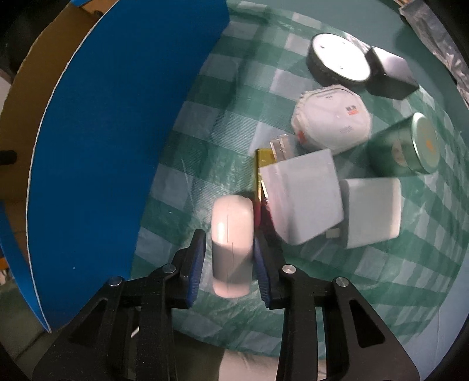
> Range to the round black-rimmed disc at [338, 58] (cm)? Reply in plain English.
Roughly 10.0 cm.
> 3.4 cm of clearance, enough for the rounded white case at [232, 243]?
Yes.
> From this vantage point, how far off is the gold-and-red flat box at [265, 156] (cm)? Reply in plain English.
It's 11.5 cm away.
